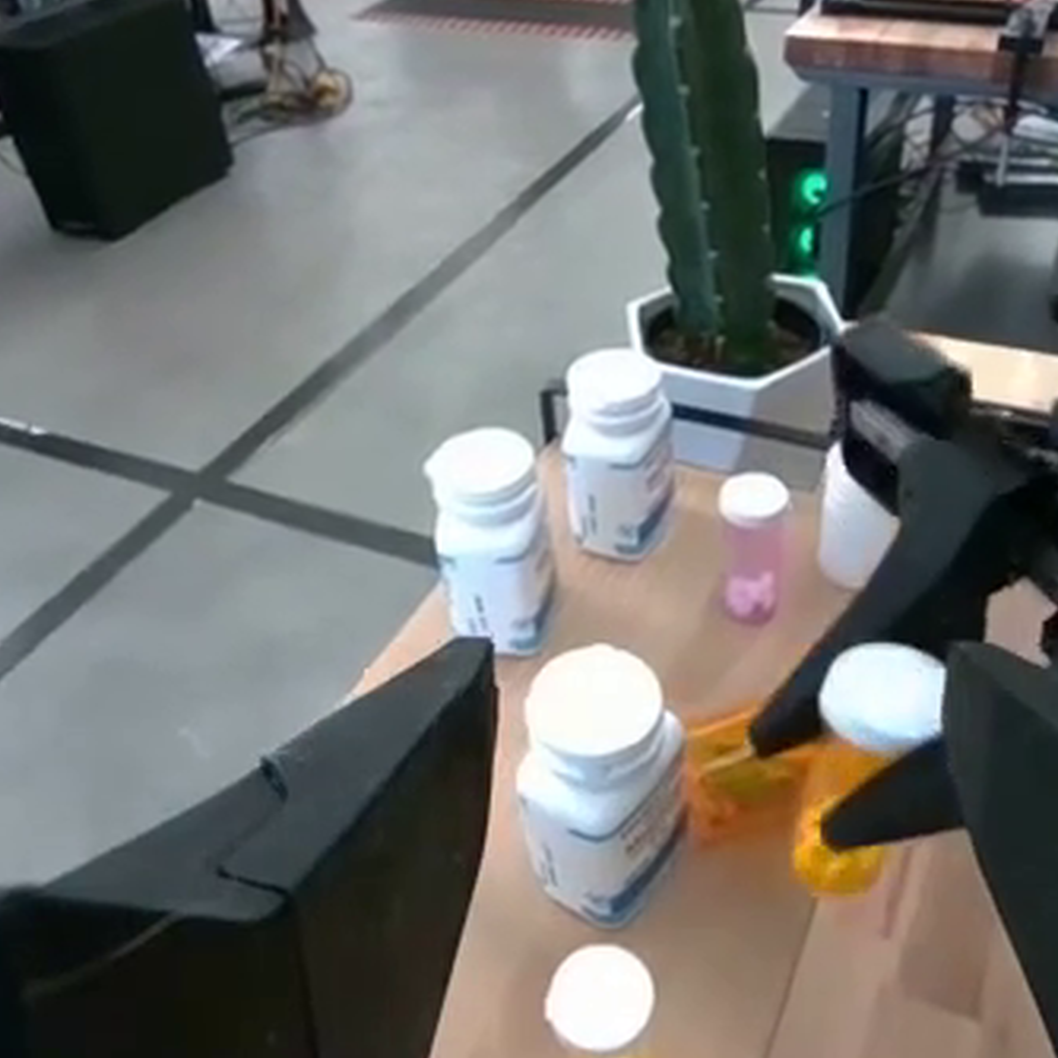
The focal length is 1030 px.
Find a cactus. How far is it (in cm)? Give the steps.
Position in the image: (695, 64)
Edges: (654, 163), (761, 146)
Size in pixels = sqrt((761 - 654)**2 + (163 - 146)**2) = 108 px
Real size ~ 6.0 cm
Depth = focal length * real size / size in pixels = 1030 * 6.0 / 108 = 57.2 cm
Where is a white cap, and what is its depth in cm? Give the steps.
Position in the image: (597, 999)
Edges: (551, 983), (650, 1016)
Size in pixels = sqrt((650 - 551)**2 + (1016 - 983)**2) = 104 px
Real size ~ 2.6 cm
Depth = focal length * real size / size in pixels = 1030 * 2.6 / 104 = 25.8 cm
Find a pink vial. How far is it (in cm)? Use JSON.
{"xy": [752, 492], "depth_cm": 40.7}
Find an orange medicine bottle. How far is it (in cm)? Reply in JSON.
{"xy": [885, 679], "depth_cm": 21.6}
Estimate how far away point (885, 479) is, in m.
0.29
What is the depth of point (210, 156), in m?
3.39
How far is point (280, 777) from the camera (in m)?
0.07
